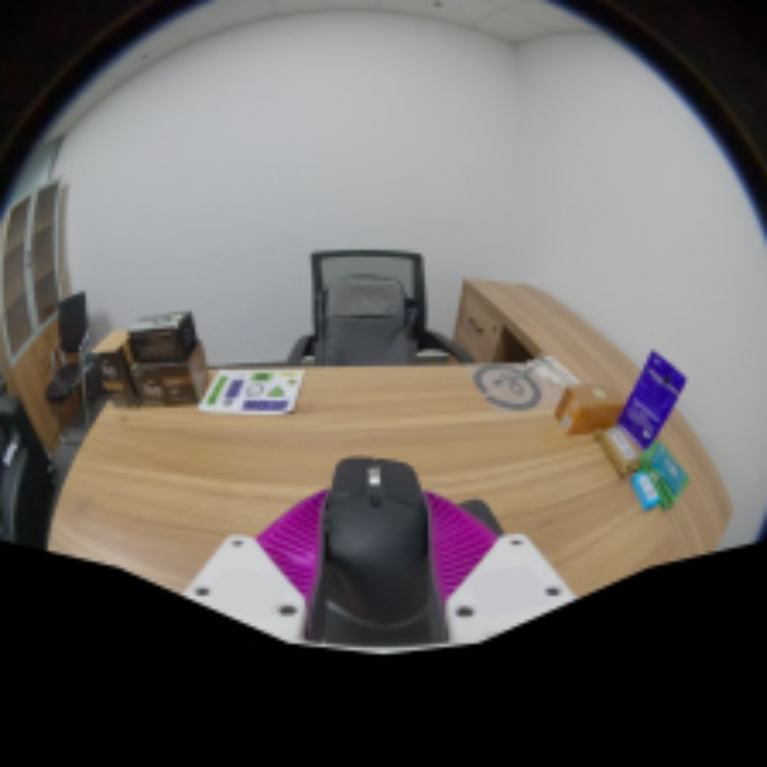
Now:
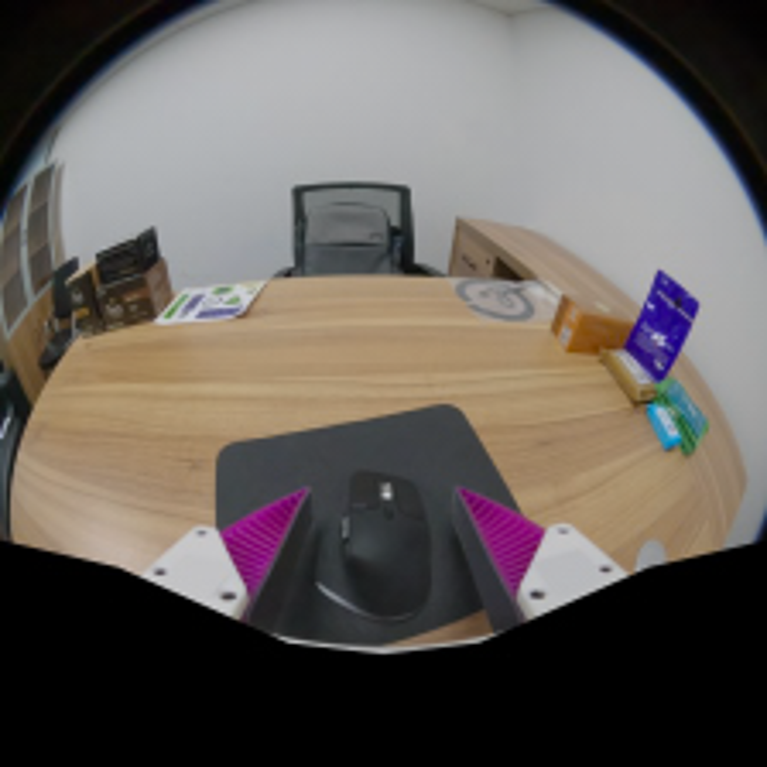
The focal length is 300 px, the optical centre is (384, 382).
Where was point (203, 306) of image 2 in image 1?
[246, 395]
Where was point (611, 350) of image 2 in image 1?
[604, 430]
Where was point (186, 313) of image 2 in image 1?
[230, 401]
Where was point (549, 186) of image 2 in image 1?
[551, 242]
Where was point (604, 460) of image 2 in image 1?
[592, 529]
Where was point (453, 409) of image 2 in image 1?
[480, 503]
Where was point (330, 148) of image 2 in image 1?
[341, 205]
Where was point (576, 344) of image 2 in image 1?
[576, 428]
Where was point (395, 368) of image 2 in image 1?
[433, 469]
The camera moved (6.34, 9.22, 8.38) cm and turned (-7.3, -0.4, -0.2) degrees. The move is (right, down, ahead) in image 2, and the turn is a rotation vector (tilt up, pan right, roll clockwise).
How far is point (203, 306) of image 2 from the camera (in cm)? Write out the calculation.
Same point in image 1: (246, 395)
Lens distortion: too large to triangulate
Estimated depth: about 46.2 cm
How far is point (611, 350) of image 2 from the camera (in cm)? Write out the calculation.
Same point in image 1: (604, 430)
Lens distortion: too large to triangulate
Estimated depth: about 40.5 cm
